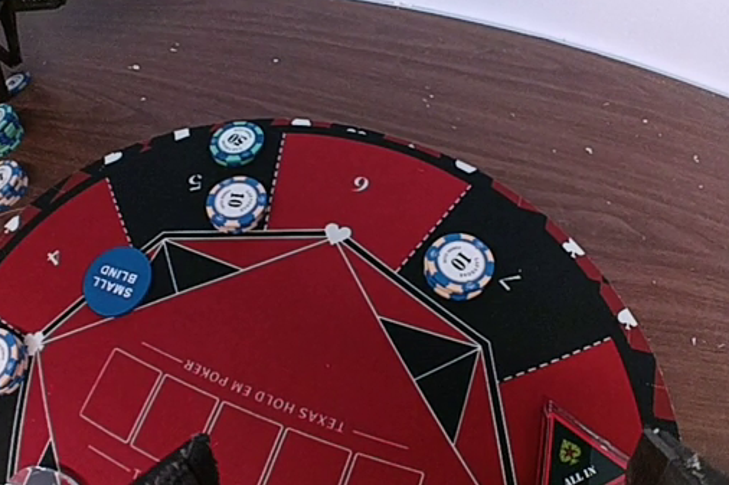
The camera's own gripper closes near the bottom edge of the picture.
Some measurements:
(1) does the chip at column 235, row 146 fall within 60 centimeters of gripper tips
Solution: yes
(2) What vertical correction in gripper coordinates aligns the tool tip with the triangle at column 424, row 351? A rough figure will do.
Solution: Shift 9 centimeters down.
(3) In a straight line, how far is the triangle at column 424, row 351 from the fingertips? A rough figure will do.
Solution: The gap is 17 centimeters.
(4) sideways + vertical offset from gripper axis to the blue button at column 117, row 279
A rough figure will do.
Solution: Go 19 centimeters left and 5 centimeters down.
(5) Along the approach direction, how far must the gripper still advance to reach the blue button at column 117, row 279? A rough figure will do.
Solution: About 16 centimeters.
